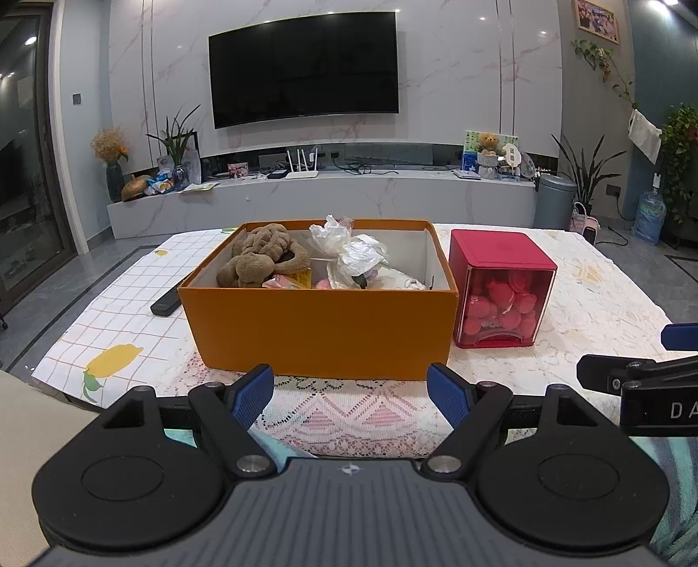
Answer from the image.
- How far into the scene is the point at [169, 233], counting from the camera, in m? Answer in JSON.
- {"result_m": 2.08}
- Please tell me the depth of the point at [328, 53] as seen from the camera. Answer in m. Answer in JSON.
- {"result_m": 1.54}
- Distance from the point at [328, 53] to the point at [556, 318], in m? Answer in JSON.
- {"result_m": 1.88}
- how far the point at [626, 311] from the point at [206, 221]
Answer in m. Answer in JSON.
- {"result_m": 2.22}
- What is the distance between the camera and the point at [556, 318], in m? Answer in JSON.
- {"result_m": 0.42}
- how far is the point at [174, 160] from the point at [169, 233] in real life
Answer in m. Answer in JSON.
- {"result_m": 0.53}
